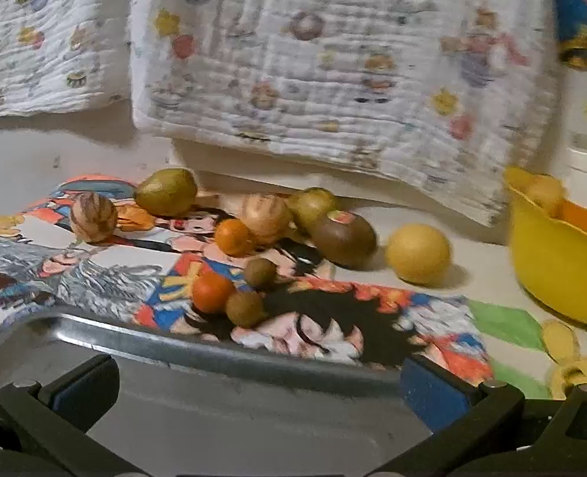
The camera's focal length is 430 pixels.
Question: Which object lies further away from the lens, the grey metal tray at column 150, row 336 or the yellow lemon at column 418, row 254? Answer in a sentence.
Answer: Between the grey metal tray at column 150, row 336 and the yellow lemon at column 418, row 254, the more distant from the lens is the yellow lemon.

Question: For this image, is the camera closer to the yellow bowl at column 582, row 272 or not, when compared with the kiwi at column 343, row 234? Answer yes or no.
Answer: yes

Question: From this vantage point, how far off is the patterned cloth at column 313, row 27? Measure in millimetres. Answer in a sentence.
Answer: The patterned cloth at column 313, row 27 appears at a camera distance of 422 mm.

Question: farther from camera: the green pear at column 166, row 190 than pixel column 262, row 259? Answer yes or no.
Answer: yes

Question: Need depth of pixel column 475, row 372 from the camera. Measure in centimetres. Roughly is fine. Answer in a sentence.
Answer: The camera sees pixel column 475, row 372 at a depth of 27 cm.

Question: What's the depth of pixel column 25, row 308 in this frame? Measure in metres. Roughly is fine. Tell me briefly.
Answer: The depth of pixel column 25, row 308 is 0.29 m.

